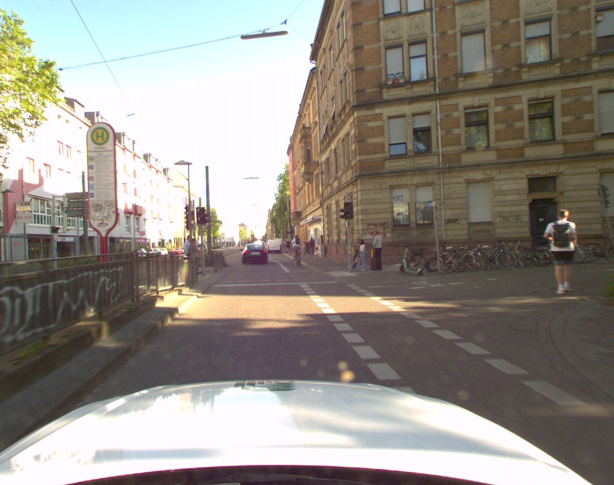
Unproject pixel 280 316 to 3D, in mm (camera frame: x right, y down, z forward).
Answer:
(-552, 1409, 7095)

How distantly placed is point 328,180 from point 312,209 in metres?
8.21

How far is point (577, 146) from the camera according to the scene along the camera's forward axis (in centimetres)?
1893

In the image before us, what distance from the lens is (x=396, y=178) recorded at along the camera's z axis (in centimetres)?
2011

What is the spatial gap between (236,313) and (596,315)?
21.0 ft

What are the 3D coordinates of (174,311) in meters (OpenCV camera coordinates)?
(-2.73, 1.38, 7.27)

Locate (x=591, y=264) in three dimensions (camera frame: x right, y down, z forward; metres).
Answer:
(10.54, 0.83, 15.50)

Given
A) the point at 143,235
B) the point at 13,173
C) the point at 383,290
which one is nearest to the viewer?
the point at 383,290

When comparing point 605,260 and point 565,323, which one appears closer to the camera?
point 565,323

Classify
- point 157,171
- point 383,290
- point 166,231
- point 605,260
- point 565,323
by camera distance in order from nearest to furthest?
point 565,323, point 383,290, point 605,260, point 157,171, point 166,231

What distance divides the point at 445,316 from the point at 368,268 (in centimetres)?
1064

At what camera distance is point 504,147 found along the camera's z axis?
19.3 metres

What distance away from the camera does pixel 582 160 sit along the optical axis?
18.9 meters

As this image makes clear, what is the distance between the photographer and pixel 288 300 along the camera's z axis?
9.15m

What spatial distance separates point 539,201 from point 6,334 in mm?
21780

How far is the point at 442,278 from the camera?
13.0m

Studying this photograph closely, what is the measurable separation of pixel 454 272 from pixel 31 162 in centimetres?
3334

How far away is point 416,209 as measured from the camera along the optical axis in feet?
66.7

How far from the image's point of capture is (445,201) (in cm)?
1979

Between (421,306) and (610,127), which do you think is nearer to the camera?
(421,306)

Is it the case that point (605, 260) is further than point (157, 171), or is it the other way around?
point (157, 171)

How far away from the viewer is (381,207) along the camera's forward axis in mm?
20250

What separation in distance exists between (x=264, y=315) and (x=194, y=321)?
1355 mm
